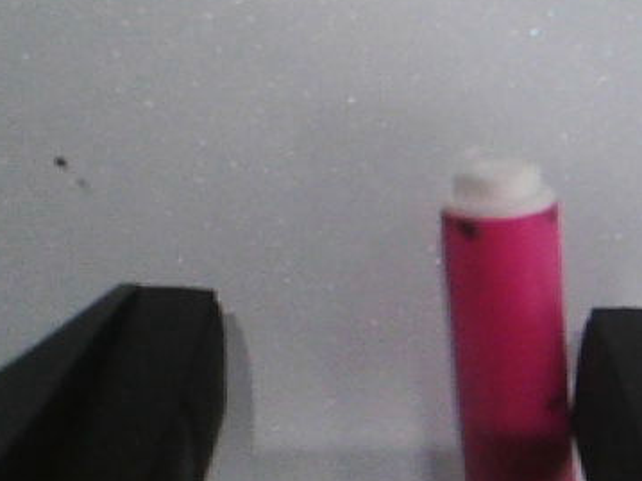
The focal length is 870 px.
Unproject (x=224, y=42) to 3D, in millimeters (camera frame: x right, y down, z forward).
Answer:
(-14, -28, 123)

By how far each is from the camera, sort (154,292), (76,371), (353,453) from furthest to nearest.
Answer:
1. (353,453)
2. (154,292)
3. (76,371)

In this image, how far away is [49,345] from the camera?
3.88 inches

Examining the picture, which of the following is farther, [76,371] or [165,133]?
[165,133]

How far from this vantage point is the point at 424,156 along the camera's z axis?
12.5 centimetres

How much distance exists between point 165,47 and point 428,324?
0.181 ft

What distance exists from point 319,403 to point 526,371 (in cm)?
3.3

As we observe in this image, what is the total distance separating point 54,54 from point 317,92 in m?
0.037

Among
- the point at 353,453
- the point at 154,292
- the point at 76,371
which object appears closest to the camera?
the point at 76,371

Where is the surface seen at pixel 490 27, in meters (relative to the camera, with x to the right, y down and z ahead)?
(0.024, -0.030, 0.121)

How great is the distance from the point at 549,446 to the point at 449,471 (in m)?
0.020

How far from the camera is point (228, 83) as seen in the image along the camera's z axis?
0.408 ft

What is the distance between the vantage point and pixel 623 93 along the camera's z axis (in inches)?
4.81

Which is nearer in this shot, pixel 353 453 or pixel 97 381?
pixel 97 381

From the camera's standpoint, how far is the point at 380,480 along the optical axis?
13.6cm

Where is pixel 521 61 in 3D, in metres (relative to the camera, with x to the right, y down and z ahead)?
(0.029, -0.025, 0.122)

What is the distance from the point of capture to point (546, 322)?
0.117m

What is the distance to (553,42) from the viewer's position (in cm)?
12.1

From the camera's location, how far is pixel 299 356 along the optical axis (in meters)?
0.133

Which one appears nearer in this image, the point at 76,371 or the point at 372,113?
the point at 76,371

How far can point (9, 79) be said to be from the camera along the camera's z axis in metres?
0.126

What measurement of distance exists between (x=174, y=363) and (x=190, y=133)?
0.038 meters
